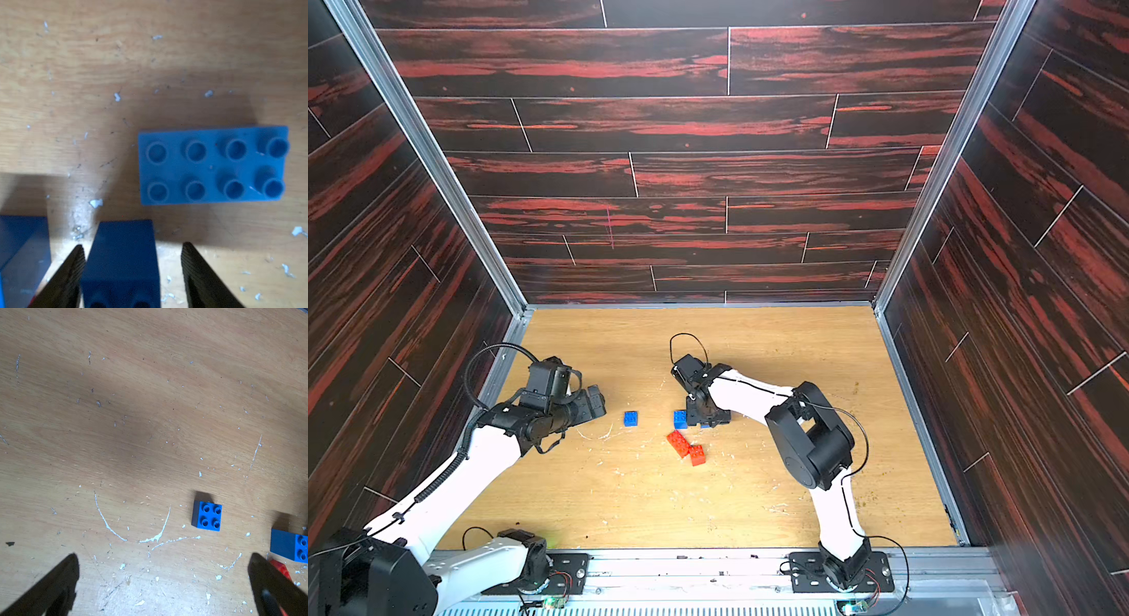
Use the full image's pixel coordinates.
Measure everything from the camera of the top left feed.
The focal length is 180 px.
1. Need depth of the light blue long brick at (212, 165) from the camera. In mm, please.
About 77 millimetres
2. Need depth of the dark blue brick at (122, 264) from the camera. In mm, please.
About 72 millimetres
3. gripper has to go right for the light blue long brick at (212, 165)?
Yes
